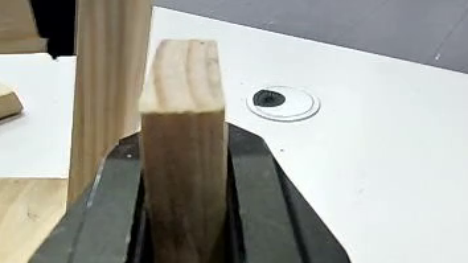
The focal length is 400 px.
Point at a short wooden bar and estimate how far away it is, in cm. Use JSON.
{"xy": [183, 161], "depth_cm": 6.3}
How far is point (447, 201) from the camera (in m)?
0.220
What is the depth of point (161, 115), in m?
0.061
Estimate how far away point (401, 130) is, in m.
0.277
